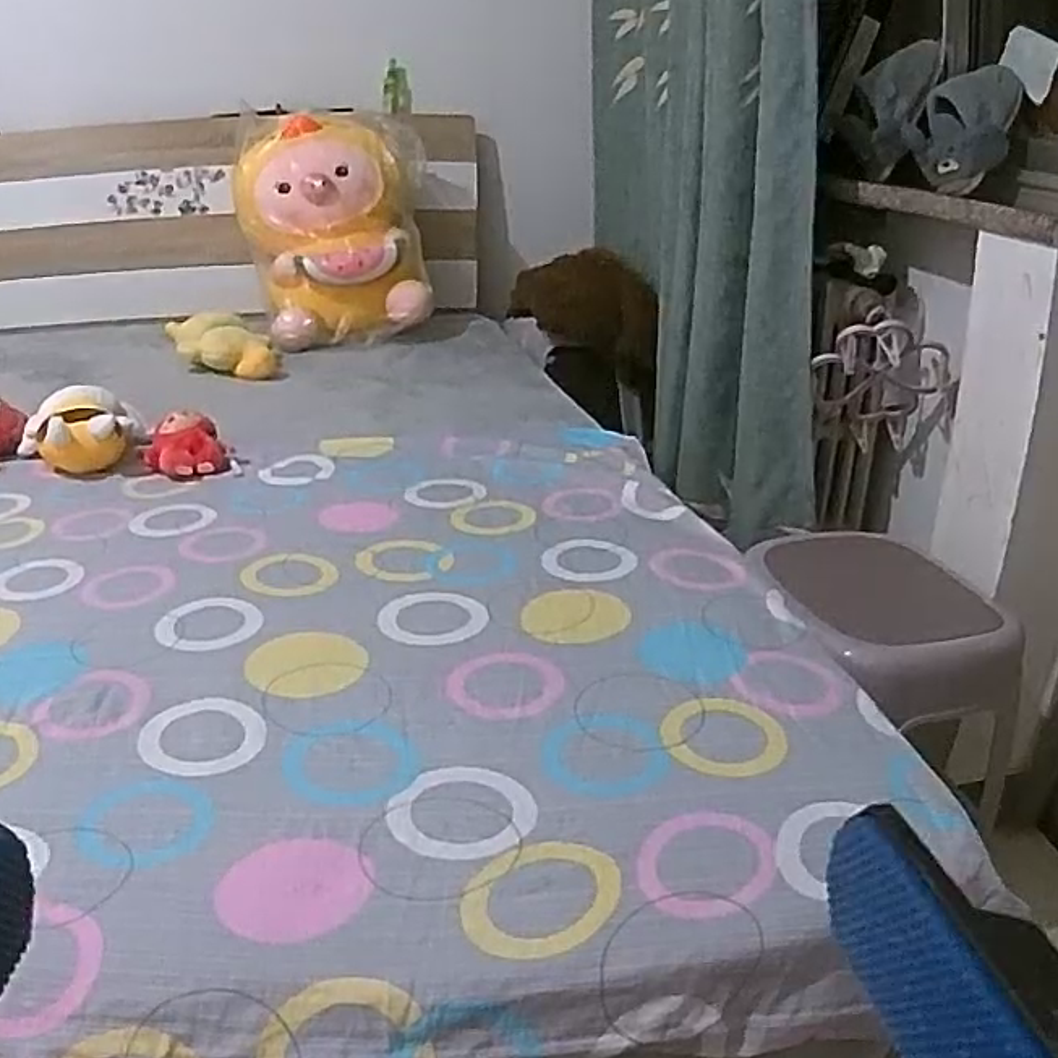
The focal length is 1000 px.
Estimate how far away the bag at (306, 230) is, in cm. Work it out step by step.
Actual size ≈ 36.6 cm
Edges: (243, 236), (413, 220)
Size in the image = sqrt((413 - 243)^2 + (236 - 220)^2) = 171 px
Distance = focal length * actual size / size in the image = 1000 * 36.6 / 171 = 214.0 cm
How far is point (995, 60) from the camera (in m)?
1.278
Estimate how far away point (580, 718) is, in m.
0.808
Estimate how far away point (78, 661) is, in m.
0.880
